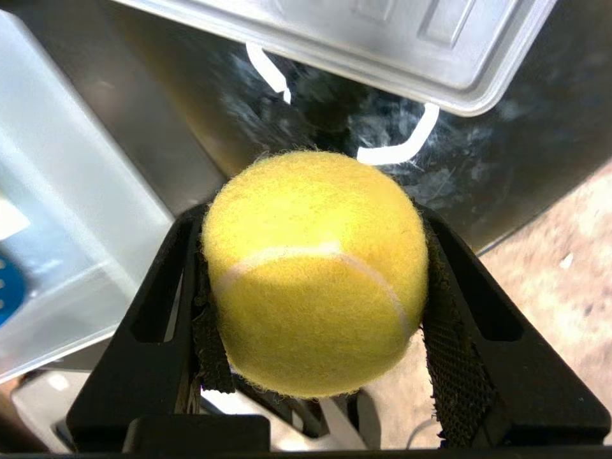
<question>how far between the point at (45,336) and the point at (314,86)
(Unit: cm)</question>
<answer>~24.2 cm</answer>
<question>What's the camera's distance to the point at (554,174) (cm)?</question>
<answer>~23.7 cm</answer>
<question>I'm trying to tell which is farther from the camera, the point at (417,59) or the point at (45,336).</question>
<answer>The point at (45,336)</answer>
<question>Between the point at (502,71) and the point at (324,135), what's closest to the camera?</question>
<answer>The point at (502,71)</answer>
